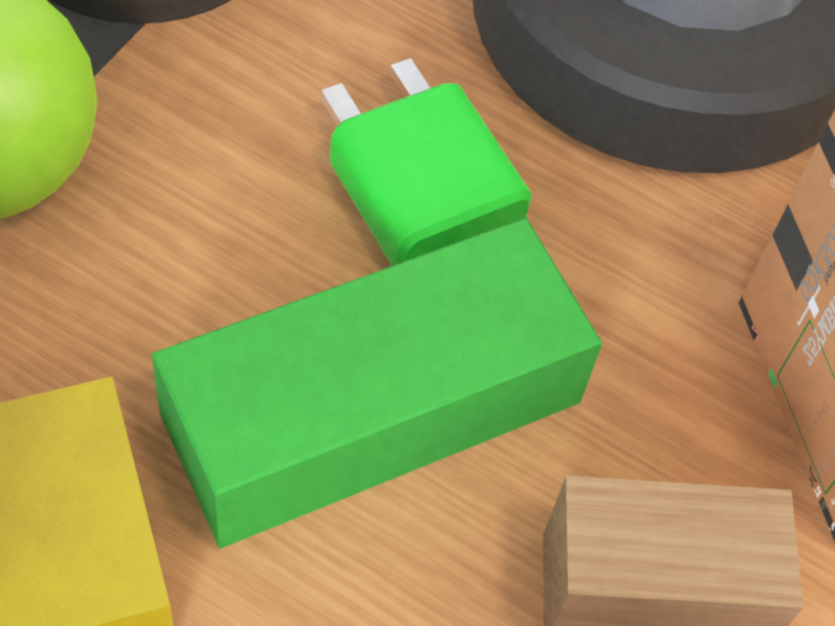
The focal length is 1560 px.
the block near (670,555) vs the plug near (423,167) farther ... The plug
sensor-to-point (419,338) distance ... 37.5cm
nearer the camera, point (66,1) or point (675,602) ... Point (675,602)
